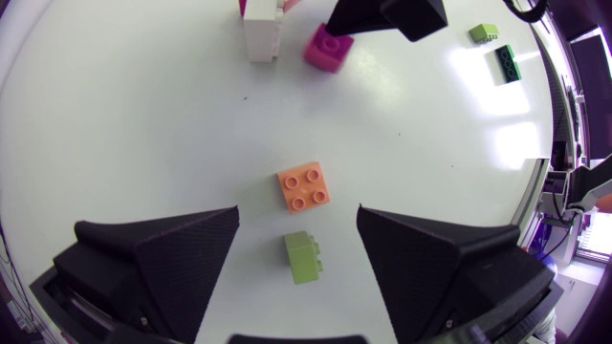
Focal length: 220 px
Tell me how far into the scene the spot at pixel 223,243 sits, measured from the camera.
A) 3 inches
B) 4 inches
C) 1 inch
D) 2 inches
B)
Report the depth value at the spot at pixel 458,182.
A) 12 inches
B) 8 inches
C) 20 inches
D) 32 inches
B)
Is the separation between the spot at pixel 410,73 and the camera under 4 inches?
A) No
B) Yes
A)
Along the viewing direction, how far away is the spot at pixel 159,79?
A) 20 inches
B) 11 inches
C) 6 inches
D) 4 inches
C)
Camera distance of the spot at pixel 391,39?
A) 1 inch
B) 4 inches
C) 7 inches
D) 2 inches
C)
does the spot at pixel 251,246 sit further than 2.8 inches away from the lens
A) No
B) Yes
B)
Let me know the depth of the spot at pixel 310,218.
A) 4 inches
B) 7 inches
B)
